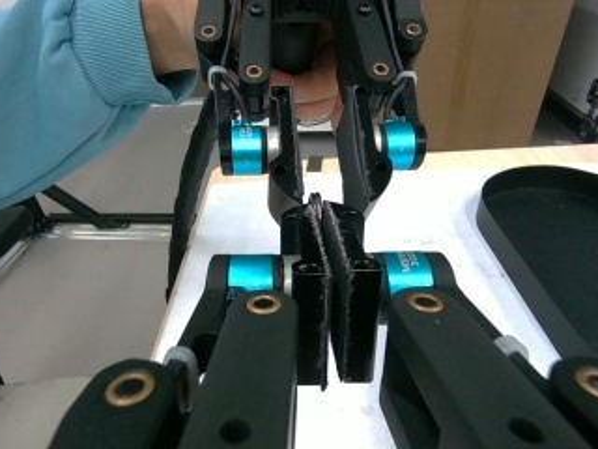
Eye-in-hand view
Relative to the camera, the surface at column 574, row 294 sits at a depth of 35 centimeters.
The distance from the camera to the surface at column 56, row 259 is 156 centimeters.
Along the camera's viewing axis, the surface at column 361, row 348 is 9 centimeters out.
